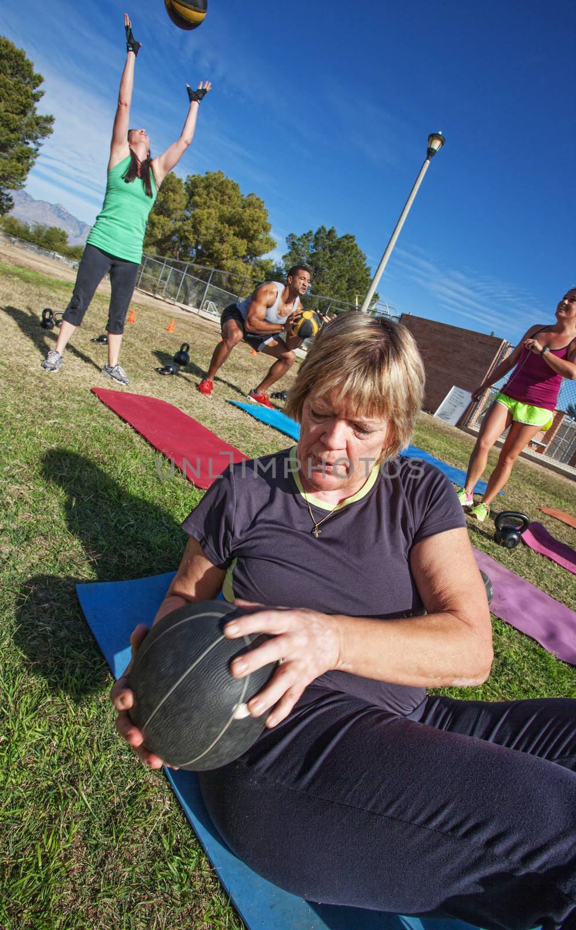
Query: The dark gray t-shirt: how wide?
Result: 0.45 metres
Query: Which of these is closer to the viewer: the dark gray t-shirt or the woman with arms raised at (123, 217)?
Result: the dark gray t-shirt
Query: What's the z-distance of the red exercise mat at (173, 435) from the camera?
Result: 2.72 metres
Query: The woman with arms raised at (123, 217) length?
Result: 1.86 metres
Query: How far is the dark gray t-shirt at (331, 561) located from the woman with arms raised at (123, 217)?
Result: 2.55 metres
